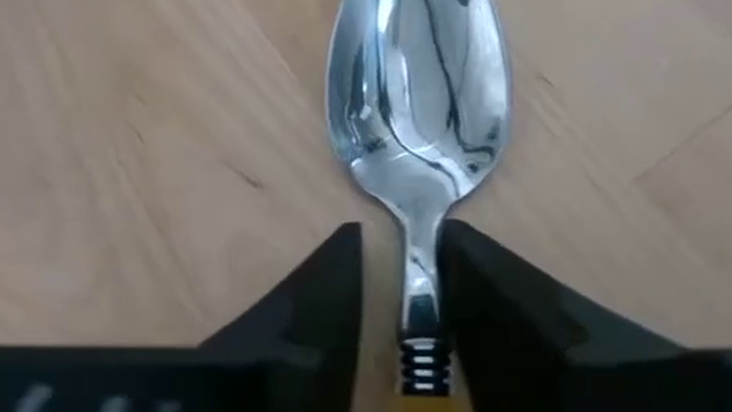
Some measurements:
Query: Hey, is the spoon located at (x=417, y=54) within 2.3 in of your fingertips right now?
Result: yes
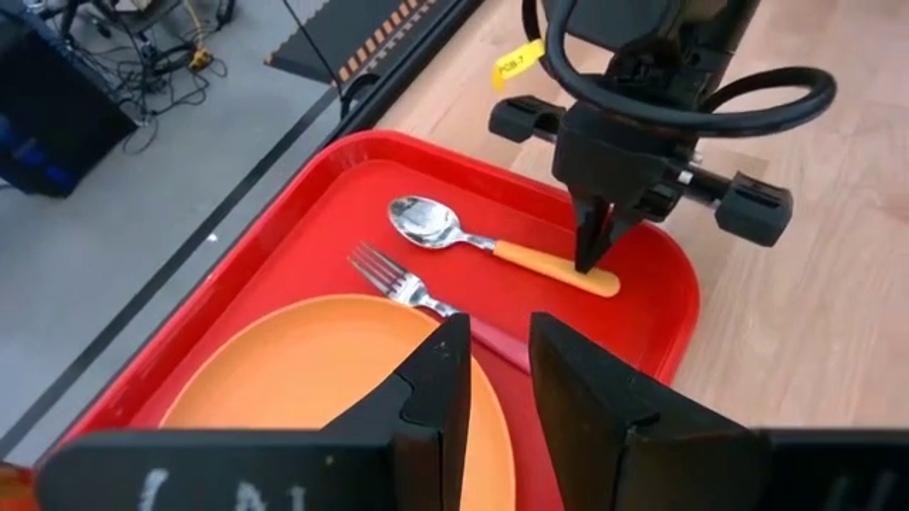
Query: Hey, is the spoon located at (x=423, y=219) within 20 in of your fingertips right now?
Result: yes
